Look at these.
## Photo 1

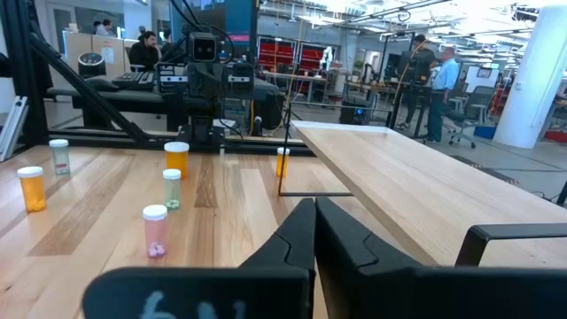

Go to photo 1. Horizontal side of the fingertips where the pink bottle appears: left
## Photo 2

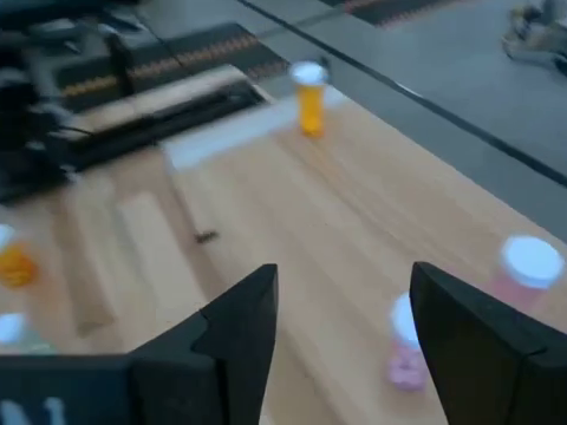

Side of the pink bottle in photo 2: right.
